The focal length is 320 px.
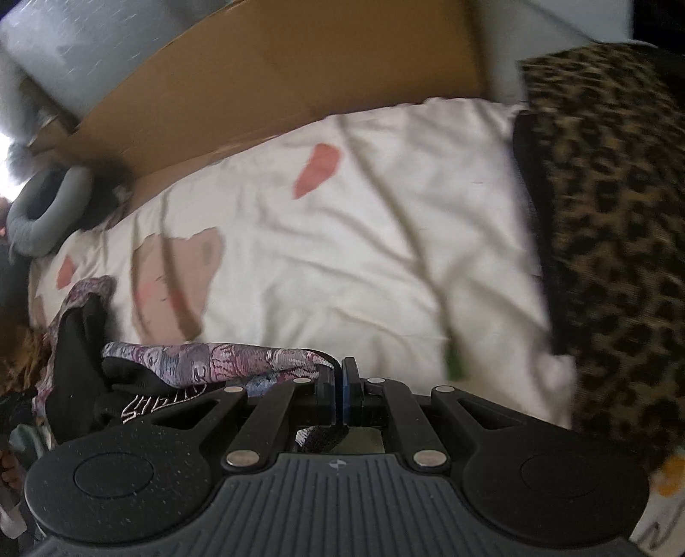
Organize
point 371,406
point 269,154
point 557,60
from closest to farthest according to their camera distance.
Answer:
point 371,406
point 557,60
point 269,154

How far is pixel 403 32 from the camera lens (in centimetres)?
23.3

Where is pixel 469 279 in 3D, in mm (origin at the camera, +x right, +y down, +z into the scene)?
(96, -11, 225)

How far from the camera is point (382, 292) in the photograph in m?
0.249

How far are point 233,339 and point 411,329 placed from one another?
0.554 feet

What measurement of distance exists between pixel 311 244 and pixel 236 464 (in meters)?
0.258

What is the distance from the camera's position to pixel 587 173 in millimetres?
147

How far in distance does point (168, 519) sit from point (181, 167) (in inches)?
24.63

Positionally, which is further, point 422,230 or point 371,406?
point 422,230

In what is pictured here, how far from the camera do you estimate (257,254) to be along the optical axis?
0.324 metres

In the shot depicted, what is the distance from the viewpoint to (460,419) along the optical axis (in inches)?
2.86

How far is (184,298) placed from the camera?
13.53 inches

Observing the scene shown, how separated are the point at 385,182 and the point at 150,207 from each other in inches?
16.16

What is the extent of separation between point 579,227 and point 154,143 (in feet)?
2.170

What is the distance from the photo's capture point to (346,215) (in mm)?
293

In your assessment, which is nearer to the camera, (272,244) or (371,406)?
(371,406)

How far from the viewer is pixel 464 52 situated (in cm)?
23.6

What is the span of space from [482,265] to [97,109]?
687mm

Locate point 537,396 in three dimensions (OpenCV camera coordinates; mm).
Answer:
(126, 65, 170)

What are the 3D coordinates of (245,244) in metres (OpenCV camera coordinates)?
(-0.104, -0.054, 0.337)

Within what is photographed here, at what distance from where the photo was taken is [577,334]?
0.155 m

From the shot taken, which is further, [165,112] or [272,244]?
[165,112]

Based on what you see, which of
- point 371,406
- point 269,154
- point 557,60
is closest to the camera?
point 371,406
